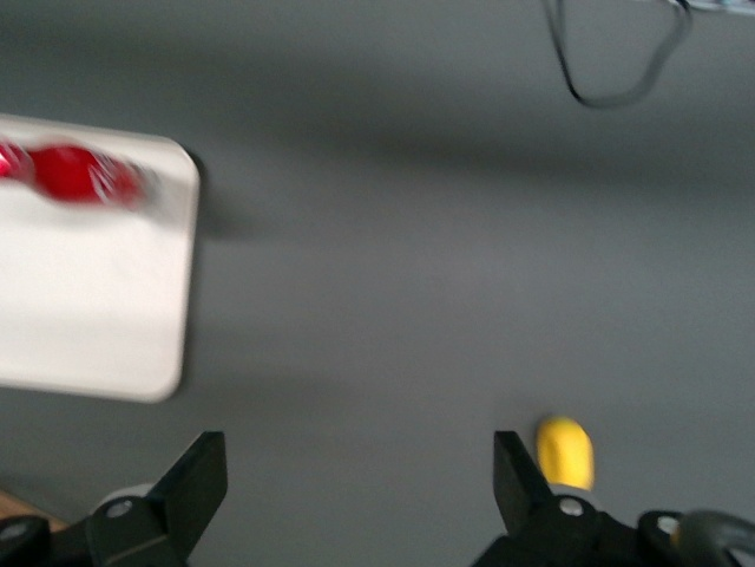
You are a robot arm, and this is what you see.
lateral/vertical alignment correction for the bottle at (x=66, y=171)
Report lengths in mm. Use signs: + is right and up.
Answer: (-231, 113)
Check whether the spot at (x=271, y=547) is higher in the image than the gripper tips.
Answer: no
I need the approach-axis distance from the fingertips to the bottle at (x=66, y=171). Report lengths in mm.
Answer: 201
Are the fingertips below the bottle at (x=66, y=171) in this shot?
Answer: yes
